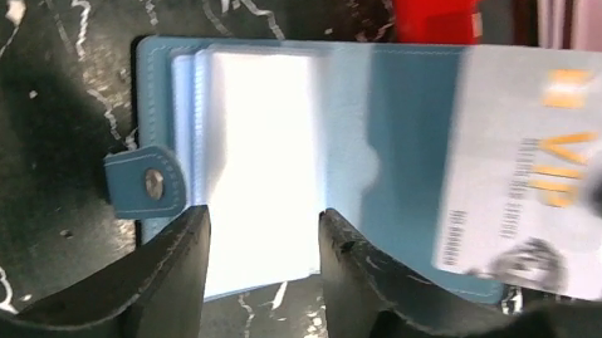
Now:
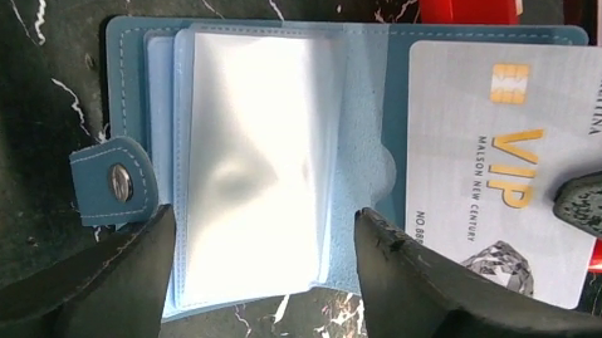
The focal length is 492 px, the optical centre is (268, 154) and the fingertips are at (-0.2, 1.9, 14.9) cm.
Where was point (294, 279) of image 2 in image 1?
[296, 268]
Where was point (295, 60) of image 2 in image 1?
[296, 75]
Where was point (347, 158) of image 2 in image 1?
[336, 159]
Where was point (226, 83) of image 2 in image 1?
[240, 93]
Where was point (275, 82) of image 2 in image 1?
[280, 92]
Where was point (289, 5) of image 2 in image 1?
[288, 27]
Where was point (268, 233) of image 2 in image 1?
[272, 224]
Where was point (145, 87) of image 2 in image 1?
[169, 98]
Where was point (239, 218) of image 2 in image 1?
[248, 210]
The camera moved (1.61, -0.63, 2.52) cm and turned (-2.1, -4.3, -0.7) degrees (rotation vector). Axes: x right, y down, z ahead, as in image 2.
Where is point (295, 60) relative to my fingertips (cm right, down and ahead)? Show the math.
In image 1: (296, 75)
Lens distortion: small
With the camera's turn undone = (296, 75) rotated by (2.1, 4.3, 0.7) degrees = (335, 56)
Shift in x = 335 - 295 = 40 px
Pixels from centre = 335 - 268 = 67 px
Depth = (focal length * move right - pixels from centre * move ahead) / shift = (492 * 1.61 - 67 * 2.52) / 40 = (792.12 - 168.84) / 40 = 623.28 / 40 = 15.6 cm
Right of the camera = (x - centre x) * depth / focal length = (295 - 268) * 15.6 / 492 = 0.9 cm
Down from the camera = (y - centre y) * depth / focal length = (60 - 154) * 15.6 / 492 = -3.0 cm
From the fingertips = (right, down, depth) - fingertips = (0.9, -3.0, 15.6) - (-0.2, 1.9, 14.9) = (1.1, -4.9, 0.7) cm
Would the fingertips close on that exact spot? no
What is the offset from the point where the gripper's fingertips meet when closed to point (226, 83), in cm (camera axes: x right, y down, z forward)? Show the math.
In image 1: (240, 93)
Lens distortion: small
With the camera's turn undone = (240, 93) rotated by (2.1, 4.3, 0.7) degrees = (278, 75)
Shift in x = 278 - 226 = 52 px
Pixels from centre = 278 - 268 = 10 px
Depth = (focal length * move right - pixels from centre * move ahead) / shift = (492 * 1.61 - 10 * 2.52) / 52 = (792.12 - 25.2) / 52 = 766.92 / 52 = 14.7 cm
Right of the camera = (x - centre x) * depth / focal length = (226 - 268) * 14.7 / 492 = -1.3 cm
Down from the camera = (y - centre y) * depth / focal length = (83 - 154) * 14.7 / 492 = -2.1 cm
From the fingertips = (right, down, depth) - fingertips = (-1.3, -2.1, 14.7) - (-0.2, 1.9, 14.9) = (-1.1, -4.0, -0.2) cm
Would the fingertips close on that exact spot? no
